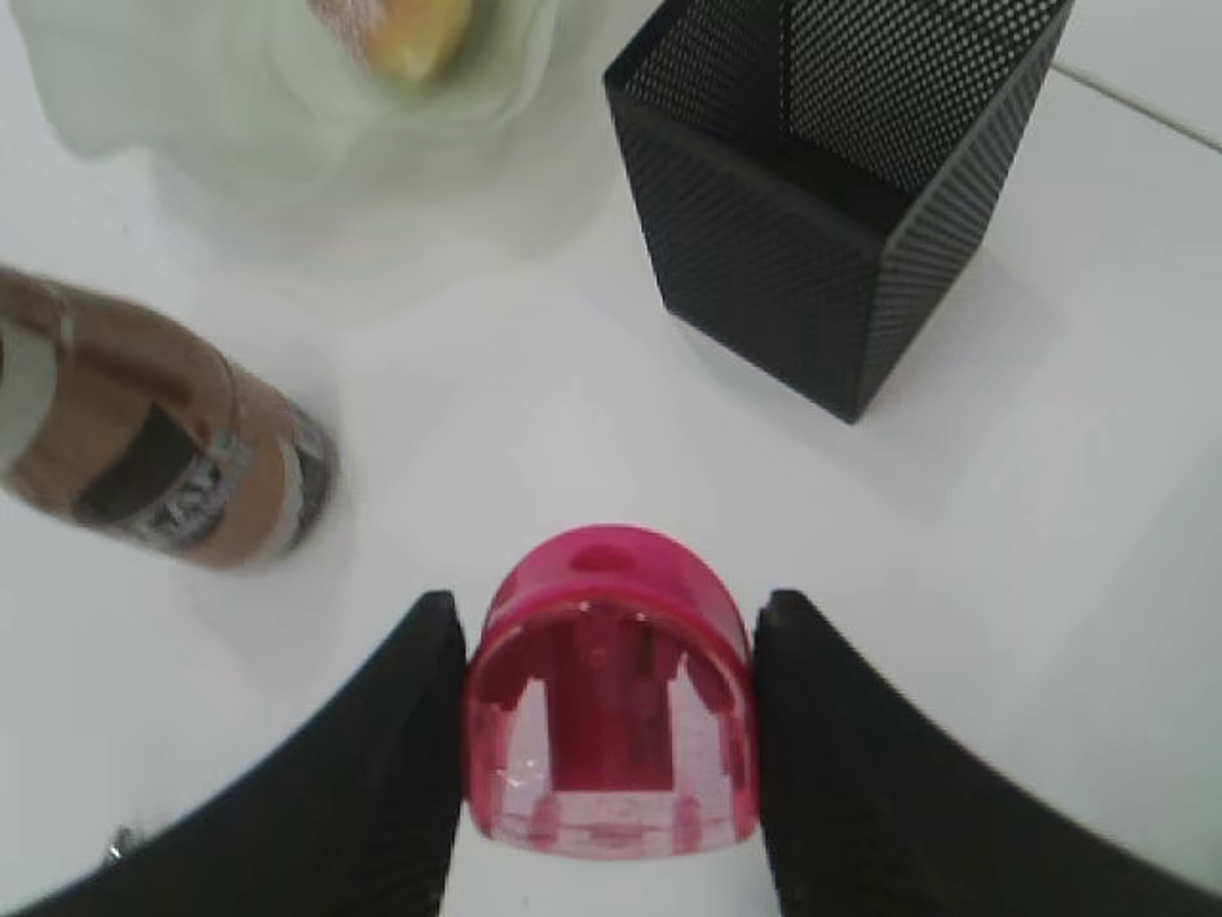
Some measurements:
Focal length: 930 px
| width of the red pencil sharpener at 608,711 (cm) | 3.1 |
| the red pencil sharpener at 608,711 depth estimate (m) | 0.102 |
